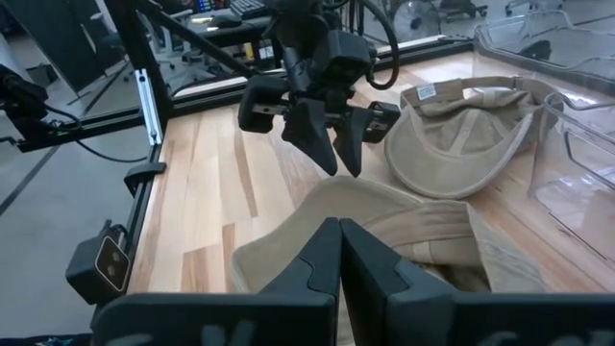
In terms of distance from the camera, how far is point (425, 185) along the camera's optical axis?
0.370 m

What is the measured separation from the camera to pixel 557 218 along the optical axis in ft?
1.025

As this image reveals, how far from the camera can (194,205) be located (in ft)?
1.343

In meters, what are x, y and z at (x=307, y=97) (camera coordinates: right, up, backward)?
(-0.001, 0.084, -0.337)

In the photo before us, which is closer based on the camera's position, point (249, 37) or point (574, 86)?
point (574, 86)

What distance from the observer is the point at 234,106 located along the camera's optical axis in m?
0.668

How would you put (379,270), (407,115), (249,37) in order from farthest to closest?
(249,37), (407,115), (379,270)

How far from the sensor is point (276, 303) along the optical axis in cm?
3.5

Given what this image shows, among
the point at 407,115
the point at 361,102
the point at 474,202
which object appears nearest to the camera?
the point at 474,202

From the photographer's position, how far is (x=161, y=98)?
2.083 ft

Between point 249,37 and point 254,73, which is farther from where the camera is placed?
point 249,37

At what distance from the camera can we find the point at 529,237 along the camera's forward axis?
29.9cm

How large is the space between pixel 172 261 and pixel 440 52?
2.440 ft

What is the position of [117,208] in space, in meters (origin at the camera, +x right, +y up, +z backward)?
(-1.179, -0.202, -1.908)

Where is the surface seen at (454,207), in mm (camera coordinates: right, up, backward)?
(115, -25, -245)

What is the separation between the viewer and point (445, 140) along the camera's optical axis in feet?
1.458

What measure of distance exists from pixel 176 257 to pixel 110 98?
12.848 ft

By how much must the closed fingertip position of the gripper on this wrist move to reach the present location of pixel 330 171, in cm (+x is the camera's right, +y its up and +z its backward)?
(1.0, 2.2, -19.4)

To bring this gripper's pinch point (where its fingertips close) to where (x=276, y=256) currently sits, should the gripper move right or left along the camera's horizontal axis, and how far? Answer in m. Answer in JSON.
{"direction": "left", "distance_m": 0.043}

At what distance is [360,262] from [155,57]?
669 mm

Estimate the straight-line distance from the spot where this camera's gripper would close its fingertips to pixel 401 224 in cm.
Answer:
18.3

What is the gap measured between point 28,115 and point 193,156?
1.202 ft

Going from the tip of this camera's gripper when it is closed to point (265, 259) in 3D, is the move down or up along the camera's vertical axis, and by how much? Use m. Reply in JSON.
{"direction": "down", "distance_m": 0.065}

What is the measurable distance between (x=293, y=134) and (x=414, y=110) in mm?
256

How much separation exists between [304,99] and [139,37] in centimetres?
43.4

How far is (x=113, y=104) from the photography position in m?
3.334

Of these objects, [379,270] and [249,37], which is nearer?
[379,270]
